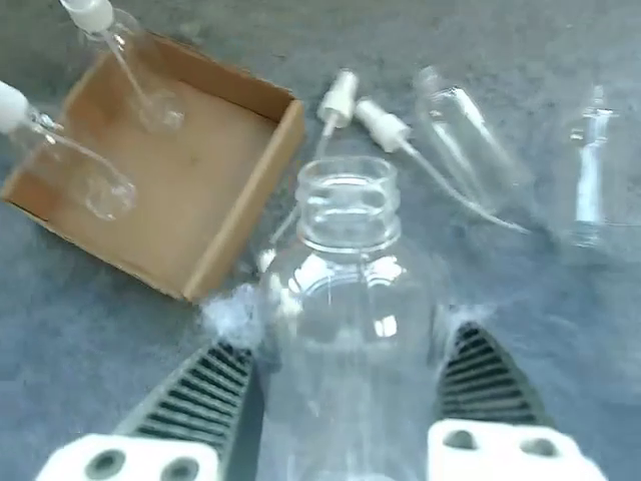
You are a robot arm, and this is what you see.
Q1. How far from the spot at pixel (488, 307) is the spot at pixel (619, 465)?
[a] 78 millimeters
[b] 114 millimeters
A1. b

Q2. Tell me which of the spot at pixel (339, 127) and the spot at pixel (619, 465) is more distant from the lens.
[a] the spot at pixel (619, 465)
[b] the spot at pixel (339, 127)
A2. b

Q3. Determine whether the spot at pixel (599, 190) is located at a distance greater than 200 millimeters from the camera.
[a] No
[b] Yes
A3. b

